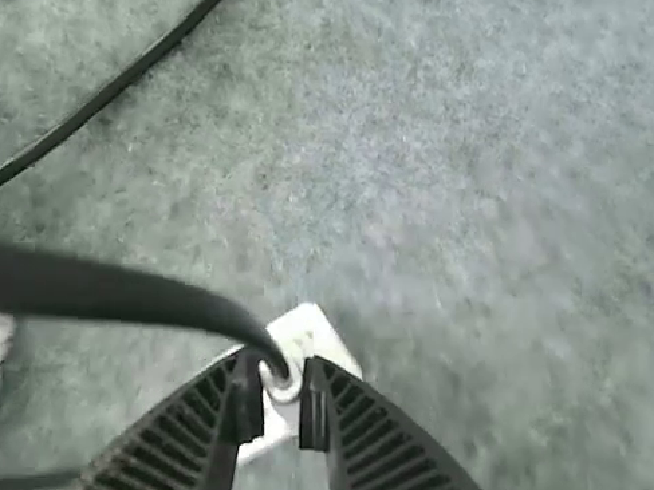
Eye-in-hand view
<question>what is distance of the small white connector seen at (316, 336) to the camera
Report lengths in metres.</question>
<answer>0.188</answer>
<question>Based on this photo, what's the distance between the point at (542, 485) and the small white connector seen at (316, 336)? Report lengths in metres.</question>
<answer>0.093</answer>
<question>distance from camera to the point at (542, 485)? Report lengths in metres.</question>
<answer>0.204</answer>
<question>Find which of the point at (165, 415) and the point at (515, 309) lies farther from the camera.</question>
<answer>point at (515, 309)</answer>
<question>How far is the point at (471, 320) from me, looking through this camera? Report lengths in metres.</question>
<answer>0.212</answer>
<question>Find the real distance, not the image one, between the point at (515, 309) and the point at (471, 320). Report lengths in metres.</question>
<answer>0.016</answer>
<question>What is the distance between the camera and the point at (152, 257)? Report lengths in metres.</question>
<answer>0.212</answer>
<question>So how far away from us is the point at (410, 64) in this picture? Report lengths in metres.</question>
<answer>0.228</answer>
